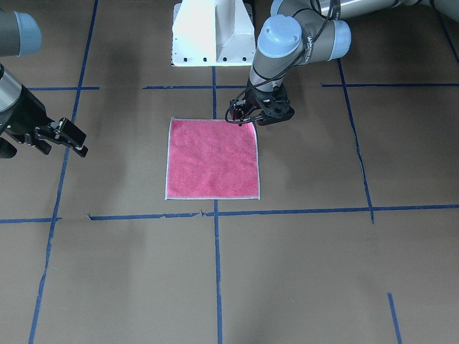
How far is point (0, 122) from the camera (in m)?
0.530
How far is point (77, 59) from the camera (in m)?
1.016
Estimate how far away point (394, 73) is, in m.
1.054
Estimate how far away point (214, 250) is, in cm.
79.7
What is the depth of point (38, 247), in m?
0.782
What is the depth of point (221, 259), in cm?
78.7
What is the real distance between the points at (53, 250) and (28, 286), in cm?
9.0
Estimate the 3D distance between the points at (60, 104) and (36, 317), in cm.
57.1
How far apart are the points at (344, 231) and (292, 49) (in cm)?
46.2
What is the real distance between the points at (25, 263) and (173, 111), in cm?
53.3
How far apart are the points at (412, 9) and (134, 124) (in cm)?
104.8
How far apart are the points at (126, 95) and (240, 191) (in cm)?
44.7
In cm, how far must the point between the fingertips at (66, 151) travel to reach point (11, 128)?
13.7
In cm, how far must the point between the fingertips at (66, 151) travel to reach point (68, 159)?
21.0
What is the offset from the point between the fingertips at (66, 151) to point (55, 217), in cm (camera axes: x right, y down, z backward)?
-9.2, 15.4, -12.3
